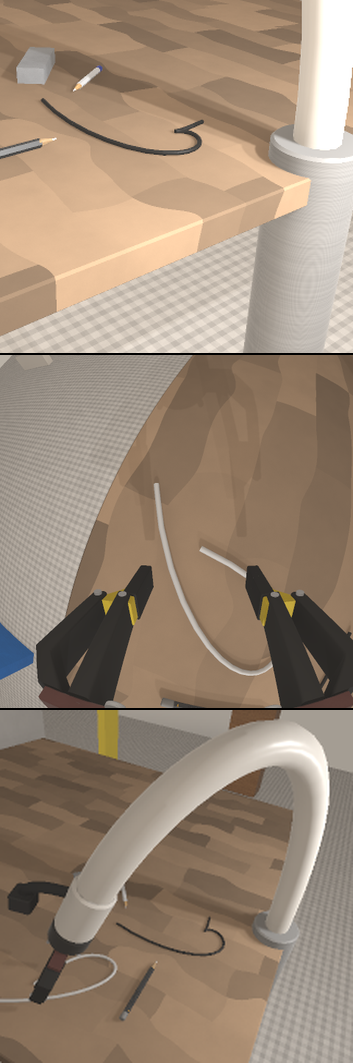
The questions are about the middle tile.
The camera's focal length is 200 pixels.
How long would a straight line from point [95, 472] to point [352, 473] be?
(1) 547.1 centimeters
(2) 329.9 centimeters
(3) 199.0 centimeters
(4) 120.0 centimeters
(4) 120.0 centimeters
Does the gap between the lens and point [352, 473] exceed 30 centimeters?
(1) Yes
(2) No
(2) No
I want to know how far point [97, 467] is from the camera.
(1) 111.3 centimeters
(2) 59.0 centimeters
(1) 111.3 centimeters
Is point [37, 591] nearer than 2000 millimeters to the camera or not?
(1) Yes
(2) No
(1) Yes
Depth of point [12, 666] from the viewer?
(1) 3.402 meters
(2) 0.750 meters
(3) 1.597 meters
(2) 0.750 meters
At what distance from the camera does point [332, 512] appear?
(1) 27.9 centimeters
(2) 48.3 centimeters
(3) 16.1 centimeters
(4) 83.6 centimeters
(3) 16.1 centimeters
